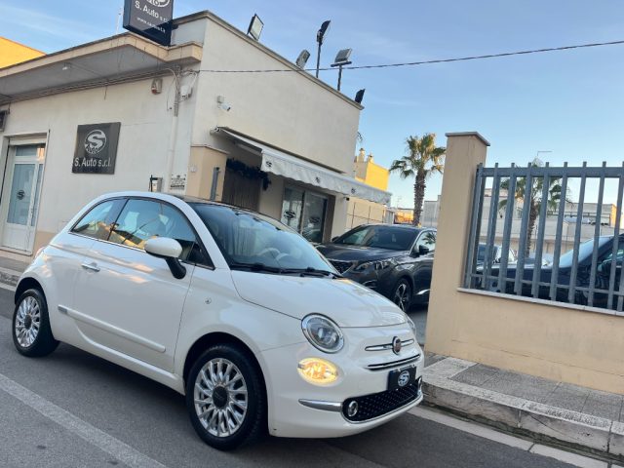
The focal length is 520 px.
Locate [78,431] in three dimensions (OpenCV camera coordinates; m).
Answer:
(-1.55, 1.31, 3.42)

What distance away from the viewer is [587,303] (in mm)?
5297

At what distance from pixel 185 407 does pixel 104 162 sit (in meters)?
8.77

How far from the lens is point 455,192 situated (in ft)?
20.1

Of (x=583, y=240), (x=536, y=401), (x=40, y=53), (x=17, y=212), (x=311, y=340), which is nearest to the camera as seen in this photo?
(x=311, y=340)

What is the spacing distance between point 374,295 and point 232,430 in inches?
55.4

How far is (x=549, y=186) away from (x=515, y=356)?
1.89 metres

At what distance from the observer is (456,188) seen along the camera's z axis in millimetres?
6125

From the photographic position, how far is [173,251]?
11.9 feet

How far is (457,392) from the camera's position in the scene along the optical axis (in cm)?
454

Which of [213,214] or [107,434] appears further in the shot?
[213,214]

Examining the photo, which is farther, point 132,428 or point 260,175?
point 260,175

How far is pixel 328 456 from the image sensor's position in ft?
11.1

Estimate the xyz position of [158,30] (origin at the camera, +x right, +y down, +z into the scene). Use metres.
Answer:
(-2.98, -3.95, 10.03)

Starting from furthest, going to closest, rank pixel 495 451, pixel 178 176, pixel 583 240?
1. pixel 178 176
2. pixel 583 240
3. pixel 495 451

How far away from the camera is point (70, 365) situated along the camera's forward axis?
4.84 m

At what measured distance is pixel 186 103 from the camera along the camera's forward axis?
9.98 m

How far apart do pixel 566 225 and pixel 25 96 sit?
45.5 feet

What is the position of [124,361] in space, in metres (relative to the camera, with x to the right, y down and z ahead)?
(-1.46, 0.99, 4.02)

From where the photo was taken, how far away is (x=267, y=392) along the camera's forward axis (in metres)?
3.11

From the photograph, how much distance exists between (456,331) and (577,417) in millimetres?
1890

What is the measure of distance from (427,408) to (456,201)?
2.54 m
